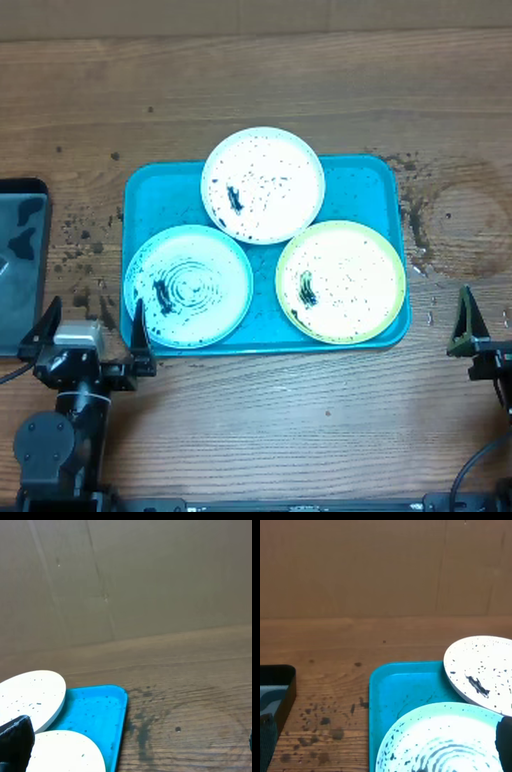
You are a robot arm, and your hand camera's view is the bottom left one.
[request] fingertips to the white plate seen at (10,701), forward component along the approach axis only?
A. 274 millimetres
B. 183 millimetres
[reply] A
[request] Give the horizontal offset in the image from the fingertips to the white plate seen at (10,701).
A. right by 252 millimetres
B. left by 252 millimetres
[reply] B
